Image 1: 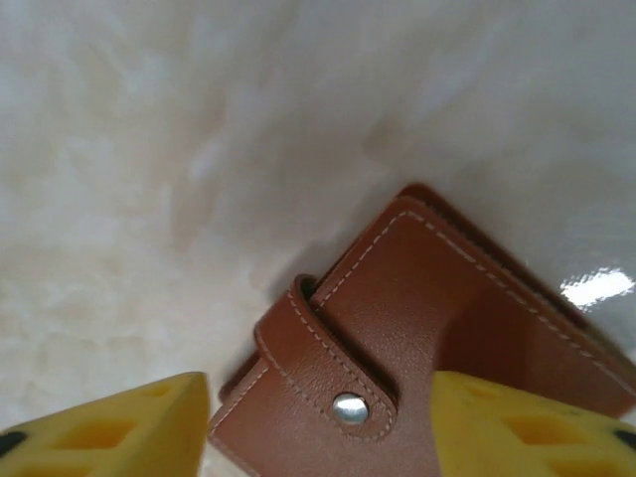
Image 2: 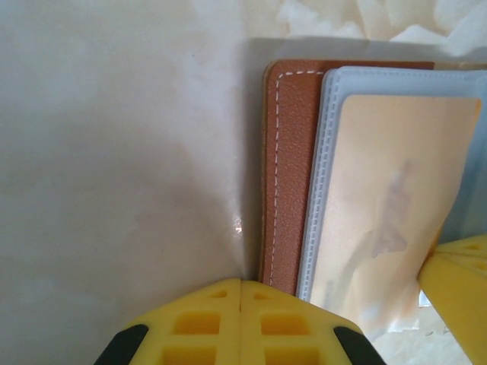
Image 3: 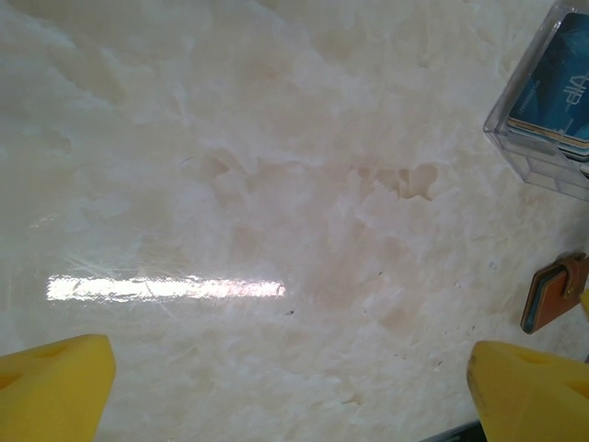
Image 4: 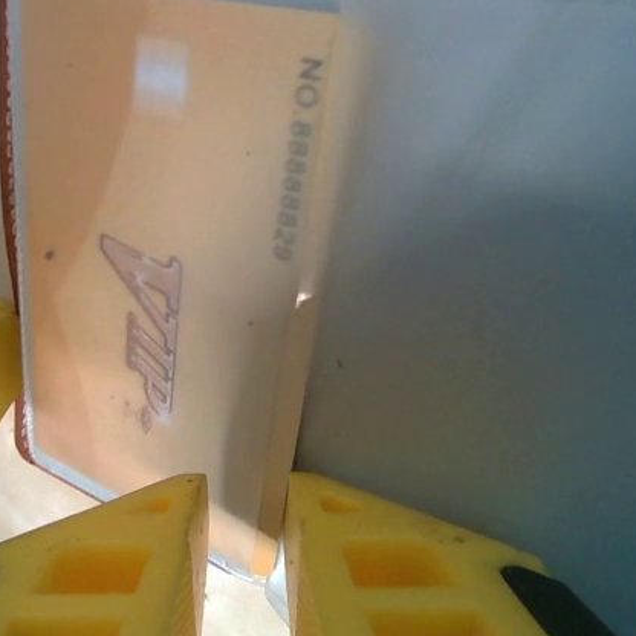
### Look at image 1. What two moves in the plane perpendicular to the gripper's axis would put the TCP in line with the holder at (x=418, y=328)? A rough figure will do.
1 inch right and 0 inches up, roughly.

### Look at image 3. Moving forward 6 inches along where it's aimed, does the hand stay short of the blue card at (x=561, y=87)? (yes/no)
yes

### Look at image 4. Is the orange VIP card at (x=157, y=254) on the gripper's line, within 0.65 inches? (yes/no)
no

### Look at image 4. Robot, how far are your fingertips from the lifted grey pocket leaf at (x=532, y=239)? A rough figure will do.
I estimate 2 inches.

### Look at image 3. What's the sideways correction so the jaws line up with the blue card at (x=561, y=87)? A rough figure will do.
Roughly 8 inches right.

